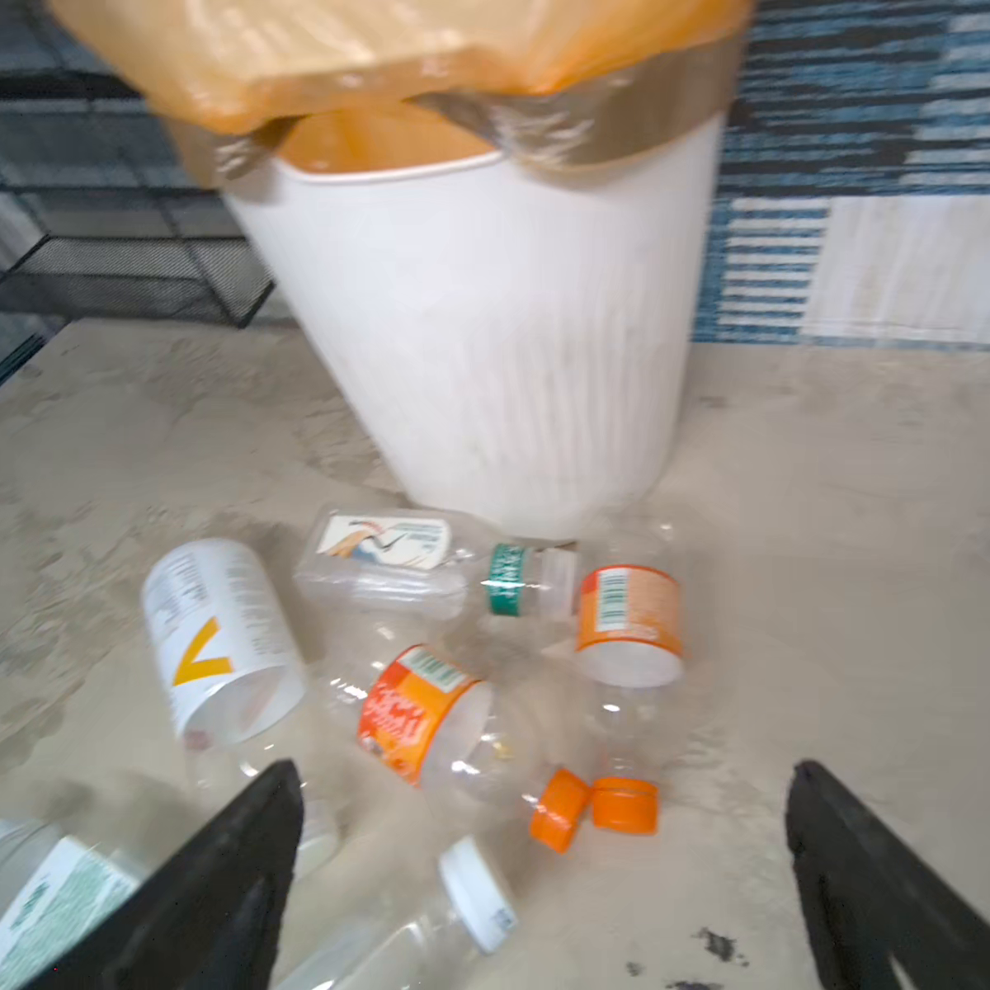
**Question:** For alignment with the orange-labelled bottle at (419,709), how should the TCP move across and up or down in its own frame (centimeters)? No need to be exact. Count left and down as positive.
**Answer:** [6, 12]

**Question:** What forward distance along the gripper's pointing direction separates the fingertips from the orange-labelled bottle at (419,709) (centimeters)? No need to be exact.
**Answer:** 13

